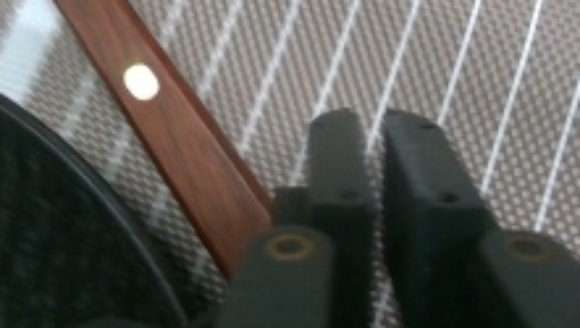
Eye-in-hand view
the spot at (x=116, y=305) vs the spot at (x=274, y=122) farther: spot at (x=274, y=122)
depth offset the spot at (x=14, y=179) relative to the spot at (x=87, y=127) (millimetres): -22
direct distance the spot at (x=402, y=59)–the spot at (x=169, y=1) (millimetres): 55
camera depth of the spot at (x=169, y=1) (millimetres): 130
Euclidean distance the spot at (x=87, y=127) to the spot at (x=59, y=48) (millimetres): 20
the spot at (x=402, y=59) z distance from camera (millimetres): 124
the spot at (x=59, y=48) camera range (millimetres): 131
